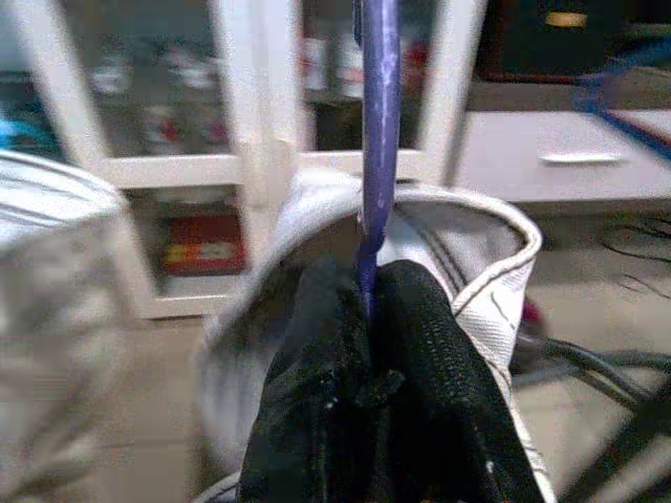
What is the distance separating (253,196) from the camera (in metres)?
0.831

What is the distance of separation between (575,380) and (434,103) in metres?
0.732

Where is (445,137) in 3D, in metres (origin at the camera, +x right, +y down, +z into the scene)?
(0.205, -0.204, 0.793)

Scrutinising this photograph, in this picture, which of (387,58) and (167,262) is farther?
(167,262)

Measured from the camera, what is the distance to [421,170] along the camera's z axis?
83.1 cm

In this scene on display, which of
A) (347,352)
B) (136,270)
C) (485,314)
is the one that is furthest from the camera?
(136,270)

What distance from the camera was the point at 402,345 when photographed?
0.221 ft

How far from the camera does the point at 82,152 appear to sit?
2.494 feet

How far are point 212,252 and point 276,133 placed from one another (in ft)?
1.520

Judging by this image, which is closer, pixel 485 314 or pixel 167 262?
pixel 485 314

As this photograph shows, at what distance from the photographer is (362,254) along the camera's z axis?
8.1 cm

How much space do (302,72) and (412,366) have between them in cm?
76.4

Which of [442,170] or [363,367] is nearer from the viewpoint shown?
[363,367]

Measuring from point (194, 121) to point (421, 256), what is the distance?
0.832 meters

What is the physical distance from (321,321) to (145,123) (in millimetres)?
894

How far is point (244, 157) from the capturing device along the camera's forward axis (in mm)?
779

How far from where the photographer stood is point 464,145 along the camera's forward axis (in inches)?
32.23

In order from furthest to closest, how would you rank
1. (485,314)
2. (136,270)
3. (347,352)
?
(136,270), (485,314), (347,352)

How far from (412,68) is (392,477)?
796 millimetres

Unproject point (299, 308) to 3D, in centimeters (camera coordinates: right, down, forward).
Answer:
(-0.6, 1.1, 7.5)

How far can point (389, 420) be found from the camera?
6.4cm

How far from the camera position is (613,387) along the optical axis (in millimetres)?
972

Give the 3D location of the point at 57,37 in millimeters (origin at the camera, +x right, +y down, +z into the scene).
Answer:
(-425, -320, 647)
